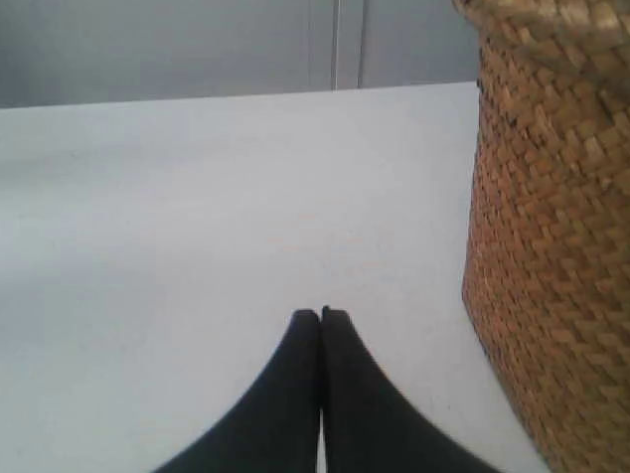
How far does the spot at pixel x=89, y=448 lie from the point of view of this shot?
27.3cm
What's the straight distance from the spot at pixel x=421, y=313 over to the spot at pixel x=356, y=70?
76.4cm
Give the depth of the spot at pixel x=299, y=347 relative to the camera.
9.6cm
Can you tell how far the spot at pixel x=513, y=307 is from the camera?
24.9cm
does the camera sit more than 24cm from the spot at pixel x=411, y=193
yes
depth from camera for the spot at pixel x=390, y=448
6.5cm
